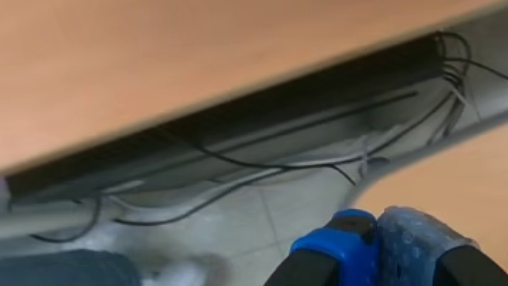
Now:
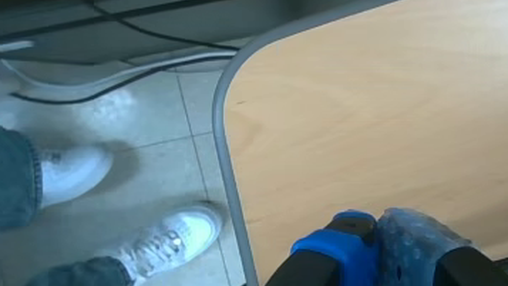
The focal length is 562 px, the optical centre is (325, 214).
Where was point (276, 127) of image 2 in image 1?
hidden
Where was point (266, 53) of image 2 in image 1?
[375, 188]
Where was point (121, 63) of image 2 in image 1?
[209, 182]
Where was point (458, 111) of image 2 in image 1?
out of view
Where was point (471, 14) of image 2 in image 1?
out of view
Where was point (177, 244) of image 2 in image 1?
out of view
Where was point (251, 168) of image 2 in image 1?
out of view
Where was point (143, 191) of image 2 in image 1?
out of view
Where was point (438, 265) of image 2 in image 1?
on the gripper
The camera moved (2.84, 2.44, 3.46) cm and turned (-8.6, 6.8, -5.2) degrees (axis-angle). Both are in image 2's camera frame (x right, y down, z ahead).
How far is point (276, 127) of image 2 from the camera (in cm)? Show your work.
Same point in image 1: hidden, so can't triangulate
Estimated depth ≈ 34.6 cm
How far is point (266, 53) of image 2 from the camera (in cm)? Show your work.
Same point in image 1: (375, 188)
Lens distortion: small
Corrected for the turn = (375, 188) rotated by (8.6, -6.8, 5.2) degrees = (314, 104)
Parallax in y = 104 - 53 = 51 px
Pixels from centre = 104 - 214 = -110 px
Depth = (focal length * move down - pixels from centre * move ahead) / parallax = (562 * 2.44 - (-110) * 3.46) / 51 = (1371.28 - (-380.6)) / 51 = 1751.88 / 51 = 34.4 cm
